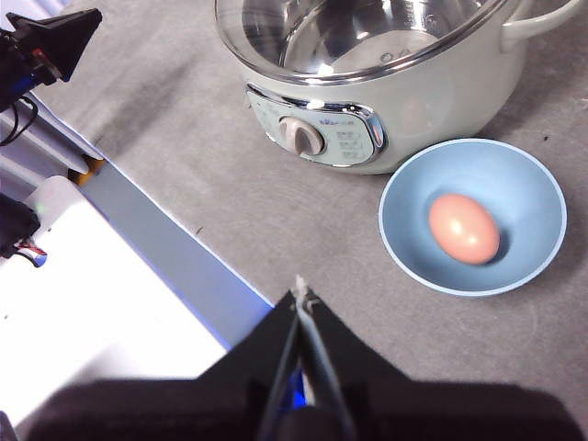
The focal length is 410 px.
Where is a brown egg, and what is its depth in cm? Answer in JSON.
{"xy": [465, 228], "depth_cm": 30.4}
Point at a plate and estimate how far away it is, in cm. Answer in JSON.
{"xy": [404, 207], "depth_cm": 33.5}
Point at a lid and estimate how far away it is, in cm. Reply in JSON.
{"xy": [358, 32], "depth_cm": 44.4}
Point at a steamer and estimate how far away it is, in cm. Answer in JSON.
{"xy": [386, 102], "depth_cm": 28.5}
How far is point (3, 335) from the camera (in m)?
0.449
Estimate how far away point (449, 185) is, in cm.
34.1
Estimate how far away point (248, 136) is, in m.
0.461
